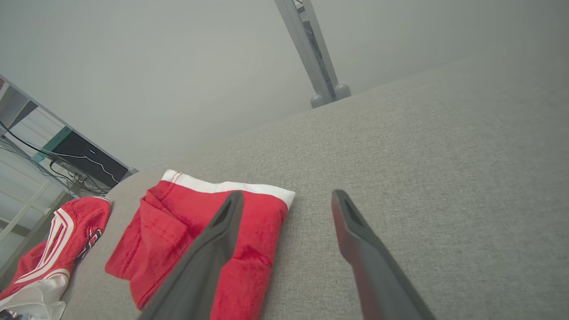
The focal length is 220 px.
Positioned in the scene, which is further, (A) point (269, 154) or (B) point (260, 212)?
(A) point (269, 154)

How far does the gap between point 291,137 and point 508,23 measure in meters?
0.556

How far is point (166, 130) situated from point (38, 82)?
462mm

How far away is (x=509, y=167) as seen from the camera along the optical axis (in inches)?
6.57

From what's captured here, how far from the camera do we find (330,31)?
20.72 inches

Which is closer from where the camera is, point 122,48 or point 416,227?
point 416,227

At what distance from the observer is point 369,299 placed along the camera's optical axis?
0.063 meters

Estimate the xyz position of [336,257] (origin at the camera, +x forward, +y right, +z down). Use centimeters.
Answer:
(17.9, 4.4, 8.0)

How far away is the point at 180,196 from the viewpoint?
0.805 feet

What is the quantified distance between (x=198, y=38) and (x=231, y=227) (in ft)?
2.051

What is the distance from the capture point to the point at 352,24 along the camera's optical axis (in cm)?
50.7

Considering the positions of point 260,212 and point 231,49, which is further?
point 231,49

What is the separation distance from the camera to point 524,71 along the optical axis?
229 mm

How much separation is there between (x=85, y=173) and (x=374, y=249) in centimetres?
175.1

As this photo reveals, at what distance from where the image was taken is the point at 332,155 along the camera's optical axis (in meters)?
0.265

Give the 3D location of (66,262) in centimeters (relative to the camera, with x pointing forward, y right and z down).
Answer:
(37.4, -38.9, 18.6)

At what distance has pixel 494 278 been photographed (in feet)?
0.418
